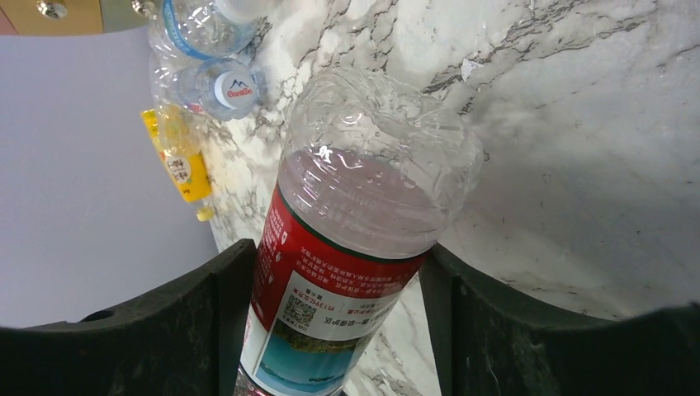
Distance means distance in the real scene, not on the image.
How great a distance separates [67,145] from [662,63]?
0.858 m

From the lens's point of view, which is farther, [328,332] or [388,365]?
[388,365]

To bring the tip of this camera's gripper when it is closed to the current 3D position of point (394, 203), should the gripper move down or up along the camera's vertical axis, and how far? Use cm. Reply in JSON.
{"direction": "up", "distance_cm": 1.7}

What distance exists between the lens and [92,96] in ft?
2.251

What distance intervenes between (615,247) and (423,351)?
15.4 cm

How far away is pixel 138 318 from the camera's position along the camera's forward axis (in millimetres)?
69

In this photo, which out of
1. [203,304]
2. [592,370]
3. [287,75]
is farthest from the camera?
[287,75]

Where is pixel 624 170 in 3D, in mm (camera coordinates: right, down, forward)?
(87, -10, 113)

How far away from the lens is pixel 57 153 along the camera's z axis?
669 millimetres

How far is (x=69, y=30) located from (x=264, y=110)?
27.1cm

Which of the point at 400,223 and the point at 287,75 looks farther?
the point at 287,75

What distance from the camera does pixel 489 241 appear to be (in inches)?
6.54

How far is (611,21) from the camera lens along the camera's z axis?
10.4 centimetres

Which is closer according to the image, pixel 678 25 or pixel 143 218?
pixel 678 25

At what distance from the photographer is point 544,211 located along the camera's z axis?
140 mm

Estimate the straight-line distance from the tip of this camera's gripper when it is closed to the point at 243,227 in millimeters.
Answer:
440

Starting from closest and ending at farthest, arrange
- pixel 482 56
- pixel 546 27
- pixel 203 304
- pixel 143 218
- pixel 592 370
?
pixel 592 370 < pixel 203 304 < pixel 546 27 < pixel 482 56 < pixel 143 218

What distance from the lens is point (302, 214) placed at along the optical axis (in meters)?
0.106

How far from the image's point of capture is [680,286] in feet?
0.361

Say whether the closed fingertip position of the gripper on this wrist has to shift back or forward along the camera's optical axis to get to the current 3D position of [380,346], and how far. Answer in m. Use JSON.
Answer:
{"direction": "forward", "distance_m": 0.144}

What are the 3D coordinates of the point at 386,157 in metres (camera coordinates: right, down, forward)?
(0.010, -0.012, 0.103)

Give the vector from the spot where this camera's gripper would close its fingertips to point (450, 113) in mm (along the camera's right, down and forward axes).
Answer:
(48, -55, 3)

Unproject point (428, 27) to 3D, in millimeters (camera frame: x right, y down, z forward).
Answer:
(33, -77, 158)

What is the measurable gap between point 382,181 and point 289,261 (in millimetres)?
39

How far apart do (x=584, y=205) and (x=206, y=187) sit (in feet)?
2.083

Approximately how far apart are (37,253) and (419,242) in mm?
837

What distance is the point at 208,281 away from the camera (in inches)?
3.81
